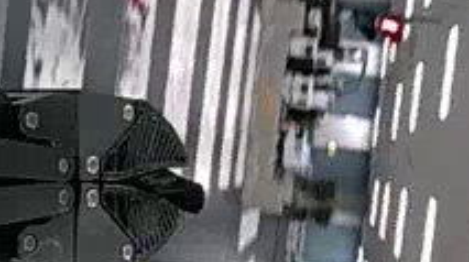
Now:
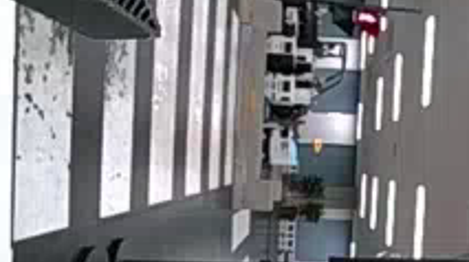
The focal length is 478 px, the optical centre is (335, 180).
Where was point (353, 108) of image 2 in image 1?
[370, 114]
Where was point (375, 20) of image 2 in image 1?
[397, 29]
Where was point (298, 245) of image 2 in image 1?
[306, 247]
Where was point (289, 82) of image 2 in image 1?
[307, 85]
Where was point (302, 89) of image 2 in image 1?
[320, 92]
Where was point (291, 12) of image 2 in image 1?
[314, 15]
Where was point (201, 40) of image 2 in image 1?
[220, 39]
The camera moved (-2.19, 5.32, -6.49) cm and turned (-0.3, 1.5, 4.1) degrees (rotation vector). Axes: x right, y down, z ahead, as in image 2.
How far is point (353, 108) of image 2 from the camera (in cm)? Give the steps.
In image 1: (370, 114)
Lens distortion: small
Corrected for the turn = (370, 114) rotated by (0.3, -1.5, -4.1) degrees = (353, 110)
Disparity in y = 110 - 108 = 2 px, too small to triangulate
Estimated depth ≈ 1360.7 cm
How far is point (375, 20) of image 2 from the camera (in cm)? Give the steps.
In image 1: (397, 29)
Lens distortion: small
Corrected for the turn = (397, 29) rotated by (0.3, -1.5, -4.1) degrees = (373, 23)
Disparity in y = 23 - 20 = 3 px, too small to triangulate
Estimated depth ≈ 661.6 cm
